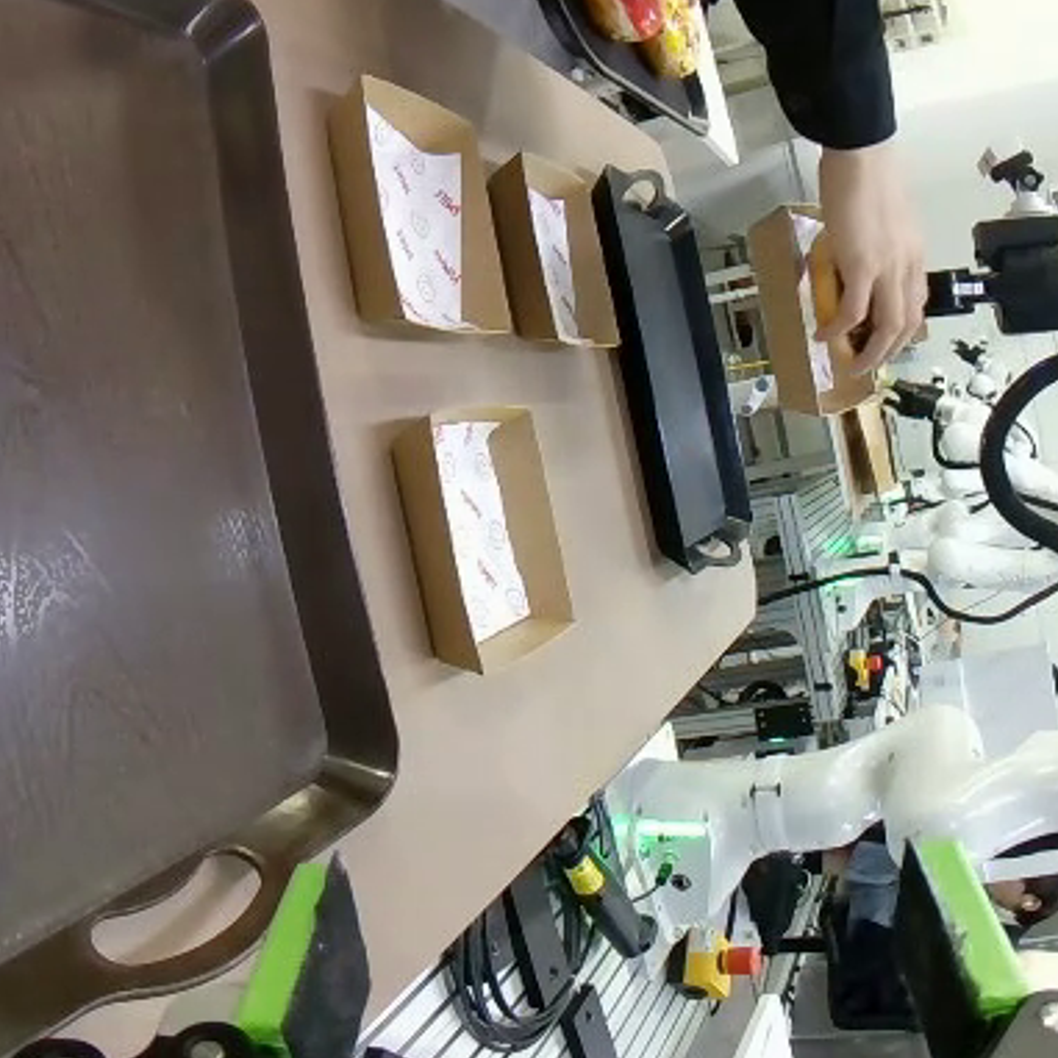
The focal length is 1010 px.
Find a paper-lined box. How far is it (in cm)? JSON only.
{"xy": [479, 509], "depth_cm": 60.8}
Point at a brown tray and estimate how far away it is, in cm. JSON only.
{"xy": [79, 670], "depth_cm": 30.7}
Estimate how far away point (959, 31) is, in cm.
395.5
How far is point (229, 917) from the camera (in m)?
0.34
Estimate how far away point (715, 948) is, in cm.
116.7
